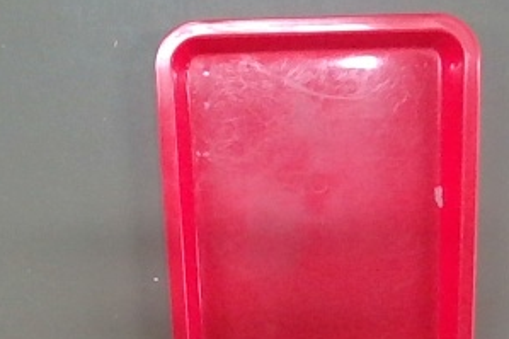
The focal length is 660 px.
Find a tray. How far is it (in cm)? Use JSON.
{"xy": [322, 137], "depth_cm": 57.3}
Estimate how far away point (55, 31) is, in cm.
54.6
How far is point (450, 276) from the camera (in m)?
0.591
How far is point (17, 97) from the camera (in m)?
0.556
